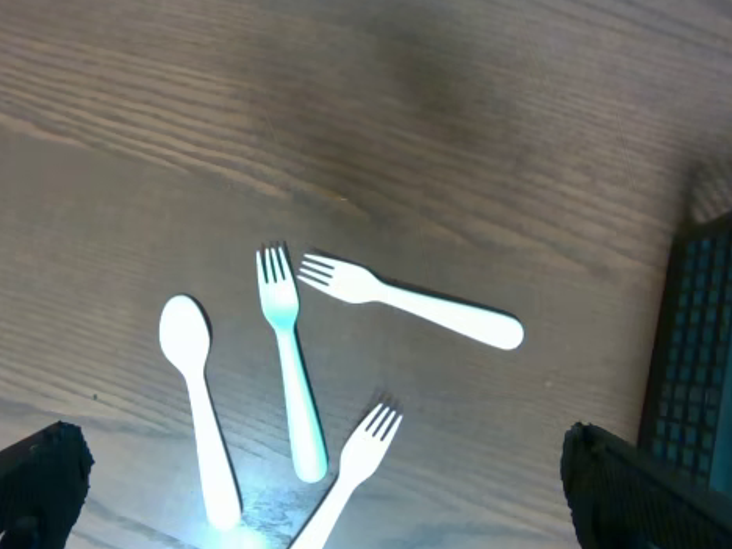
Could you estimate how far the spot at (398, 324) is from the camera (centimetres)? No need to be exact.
Close to 36 cm.
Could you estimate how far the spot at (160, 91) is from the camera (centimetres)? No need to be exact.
Close to 37 cm.
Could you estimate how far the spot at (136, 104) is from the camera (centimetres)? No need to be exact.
Close to 37 cm.
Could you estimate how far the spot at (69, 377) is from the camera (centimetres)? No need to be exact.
Close to 34 cm.
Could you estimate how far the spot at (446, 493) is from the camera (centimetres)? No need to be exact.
Close to 35 cm.
